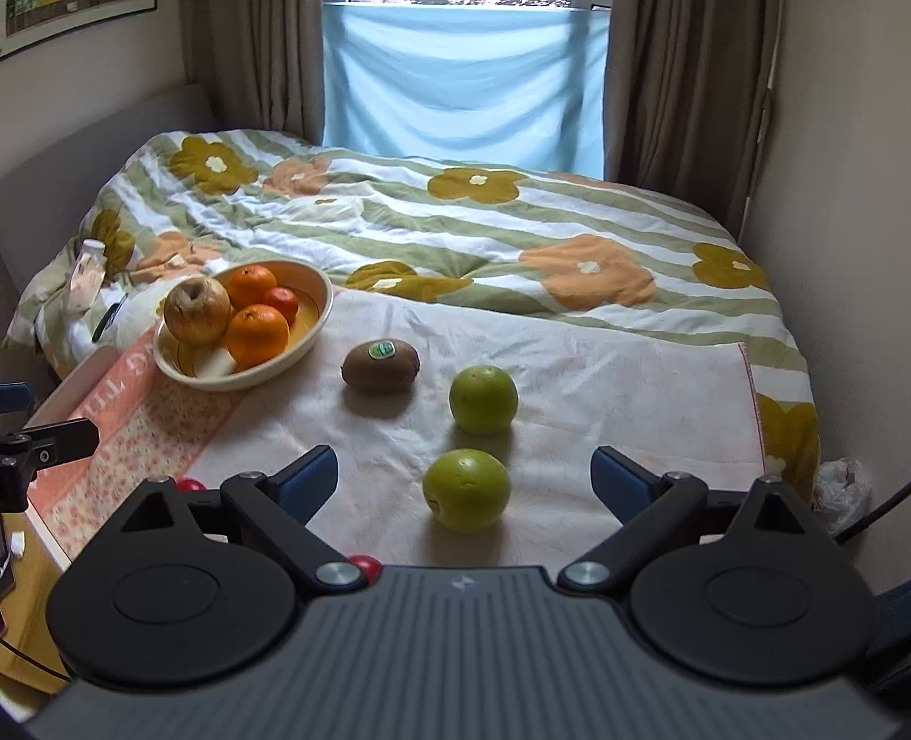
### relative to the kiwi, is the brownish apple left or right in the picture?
left

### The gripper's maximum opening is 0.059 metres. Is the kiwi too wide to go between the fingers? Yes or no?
no

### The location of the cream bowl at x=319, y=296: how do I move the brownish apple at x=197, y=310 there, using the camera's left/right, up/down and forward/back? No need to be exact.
0.10 metres to the right / 0.02 metres up / 0.08 metres forward

